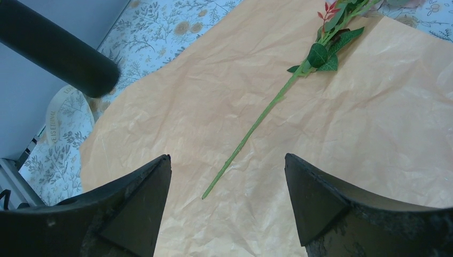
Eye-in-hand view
If the gripper were to line up with the paper located at (360, 119), would it shift left or right?
right
How much further along its pointing direction must the tool tip go to reach the level of the paper located at (360, 119) in cm? Digits only.
10.2
